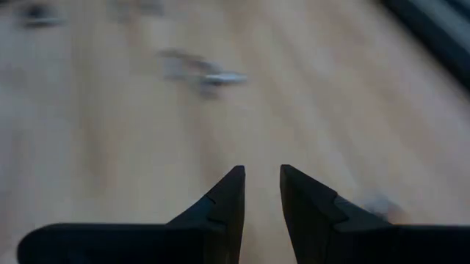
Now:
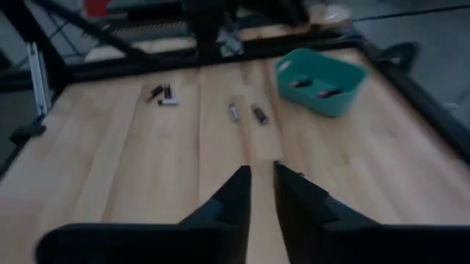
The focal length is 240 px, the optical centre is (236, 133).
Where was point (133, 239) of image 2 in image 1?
on the gripper
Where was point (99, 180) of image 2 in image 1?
out of view
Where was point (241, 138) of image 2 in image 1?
[134, 40]
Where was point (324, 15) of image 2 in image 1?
out of view
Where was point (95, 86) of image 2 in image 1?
out of view
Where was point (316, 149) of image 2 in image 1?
[215, 28]
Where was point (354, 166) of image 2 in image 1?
[254, 34]
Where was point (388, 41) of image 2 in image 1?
out of view
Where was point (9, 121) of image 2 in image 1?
out of view
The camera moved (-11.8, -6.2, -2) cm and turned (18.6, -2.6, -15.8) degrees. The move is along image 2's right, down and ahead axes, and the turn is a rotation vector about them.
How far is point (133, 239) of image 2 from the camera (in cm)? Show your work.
Same point in image 1: it moves with the camera, so can't triangulate
Depth ≈ 3.5 cm
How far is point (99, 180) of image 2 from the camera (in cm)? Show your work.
Same point in image 1: out of view, so can't triangulate
Depth ≈ 37.8 cm
